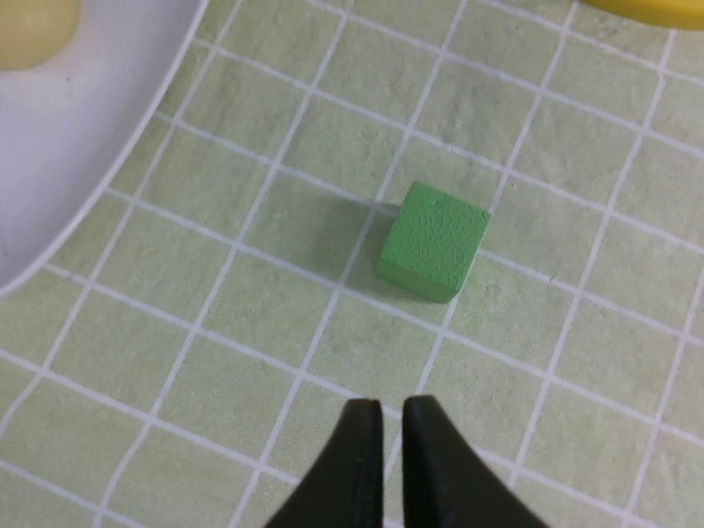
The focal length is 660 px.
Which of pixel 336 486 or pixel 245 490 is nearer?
pixel 336 486

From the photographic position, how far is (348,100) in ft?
1.017

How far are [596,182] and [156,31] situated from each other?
211 millimetres

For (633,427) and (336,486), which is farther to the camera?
(633,427)

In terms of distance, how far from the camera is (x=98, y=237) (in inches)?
11.53

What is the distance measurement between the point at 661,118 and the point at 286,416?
0.217m

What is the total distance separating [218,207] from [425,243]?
0.097 metres

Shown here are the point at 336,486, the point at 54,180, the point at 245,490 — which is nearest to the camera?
the point at 336,486

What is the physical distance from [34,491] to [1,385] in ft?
0.149

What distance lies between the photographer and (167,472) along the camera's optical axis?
26.9 centimetres

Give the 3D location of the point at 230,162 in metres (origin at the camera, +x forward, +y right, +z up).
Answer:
(0.302, -0.055, 0.046)

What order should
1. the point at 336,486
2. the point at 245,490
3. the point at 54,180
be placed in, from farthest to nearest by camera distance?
the point at 54,180 > the point at 245,490 > the point at 336,486

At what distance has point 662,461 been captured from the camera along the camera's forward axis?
0.274 metres

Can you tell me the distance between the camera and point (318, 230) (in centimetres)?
29.5

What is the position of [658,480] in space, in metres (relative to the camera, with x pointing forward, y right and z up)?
(0.272, 0.127, -0.090)

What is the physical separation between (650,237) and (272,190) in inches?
6.71

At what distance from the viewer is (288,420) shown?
0.903 feet

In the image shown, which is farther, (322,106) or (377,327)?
(322,106)

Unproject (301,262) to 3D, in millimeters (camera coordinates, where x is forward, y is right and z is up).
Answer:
(291, -22, 1)

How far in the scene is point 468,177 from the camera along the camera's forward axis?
0.992 feet

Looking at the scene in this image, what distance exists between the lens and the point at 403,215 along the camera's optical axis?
0.854 feet

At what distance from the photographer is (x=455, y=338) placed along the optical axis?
0.285m

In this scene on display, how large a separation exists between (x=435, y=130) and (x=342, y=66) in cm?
5.4
